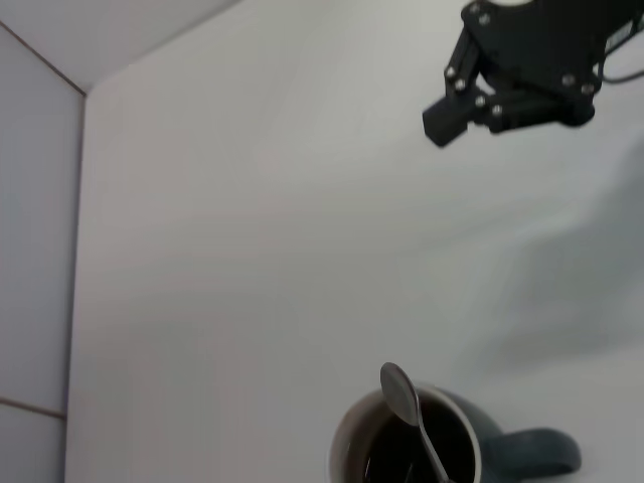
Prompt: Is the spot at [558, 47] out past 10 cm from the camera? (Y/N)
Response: Y

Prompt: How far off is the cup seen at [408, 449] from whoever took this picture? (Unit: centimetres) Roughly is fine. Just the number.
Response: 36

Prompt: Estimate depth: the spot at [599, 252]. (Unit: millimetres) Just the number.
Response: 392

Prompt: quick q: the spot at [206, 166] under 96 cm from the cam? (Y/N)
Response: Y

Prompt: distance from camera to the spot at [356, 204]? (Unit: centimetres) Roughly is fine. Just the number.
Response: 49

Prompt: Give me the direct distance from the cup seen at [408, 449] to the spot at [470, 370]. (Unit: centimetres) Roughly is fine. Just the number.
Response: 7

